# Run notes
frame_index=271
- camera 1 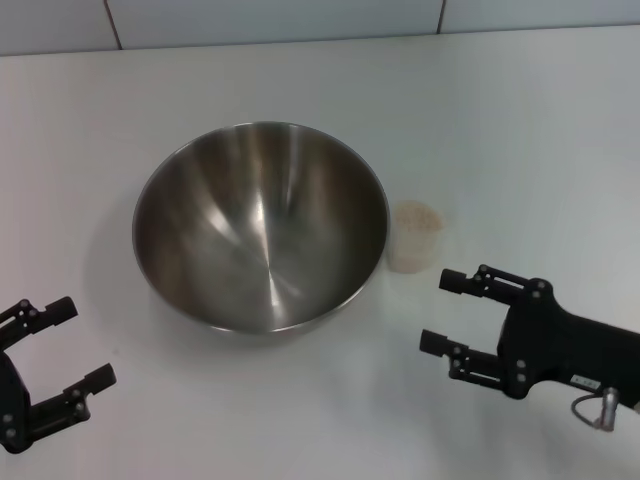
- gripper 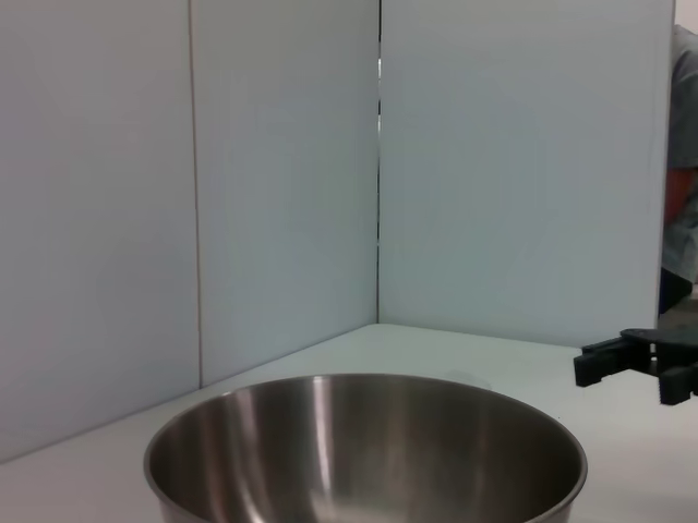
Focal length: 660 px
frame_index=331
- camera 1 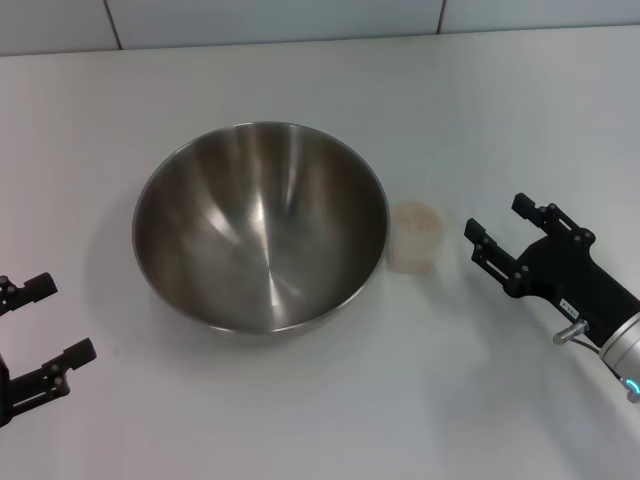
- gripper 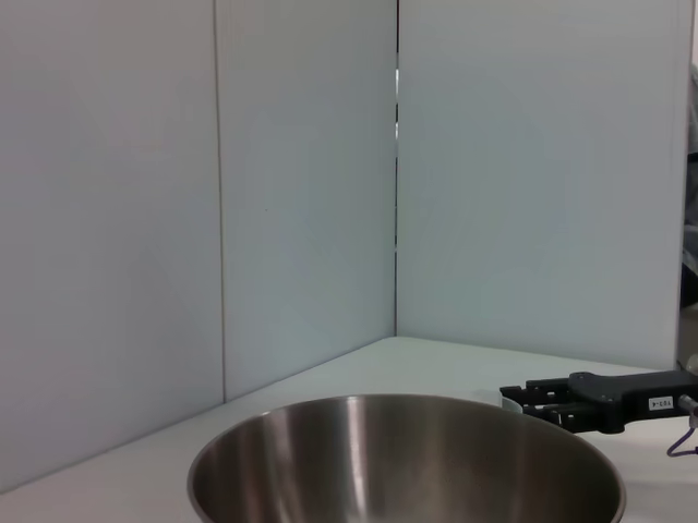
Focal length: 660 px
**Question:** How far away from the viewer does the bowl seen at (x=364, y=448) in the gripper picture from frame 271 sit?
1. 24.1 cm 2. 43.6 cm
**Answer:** 2.

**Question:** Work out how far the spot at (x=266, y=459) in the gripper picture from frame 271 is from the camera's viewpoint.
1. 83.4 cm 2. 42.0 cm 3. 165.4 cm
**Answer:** 2.

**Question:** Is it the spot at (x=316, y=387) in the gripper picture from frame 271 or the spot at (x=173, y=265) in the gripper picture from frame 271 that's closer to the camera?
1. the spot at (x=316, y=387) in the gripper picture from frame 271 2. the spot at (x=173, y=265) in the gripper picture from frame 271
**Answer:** 1.

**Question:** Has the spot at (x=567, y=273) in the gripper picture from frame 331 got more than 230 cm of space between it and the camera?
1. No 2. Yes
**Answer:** 1.

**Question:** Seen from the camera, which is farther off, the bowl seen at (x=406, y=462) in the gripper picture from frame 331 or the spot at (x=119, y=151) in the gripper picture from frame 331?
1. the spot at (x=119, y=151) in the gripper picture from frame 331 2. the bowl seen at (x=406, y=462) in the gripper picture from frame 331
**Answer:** 1.

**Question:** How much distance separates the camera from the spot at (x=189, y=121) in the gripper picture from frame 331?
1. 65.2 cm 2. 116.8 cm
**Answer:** 1.

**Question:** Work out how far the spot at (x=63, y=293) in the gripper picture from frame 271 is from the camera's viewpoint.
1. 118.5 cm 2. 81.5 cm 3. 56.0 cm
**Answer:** 3.

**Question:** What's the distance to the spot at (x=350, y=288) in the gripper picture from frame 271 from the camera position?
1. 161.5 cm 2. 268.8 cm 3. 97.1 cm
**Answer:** 3.

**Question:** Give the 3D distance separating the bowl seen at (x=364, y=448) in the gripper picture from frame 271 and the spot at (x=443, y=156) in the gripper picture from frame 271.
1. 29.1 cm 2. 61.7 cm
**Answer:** 2.

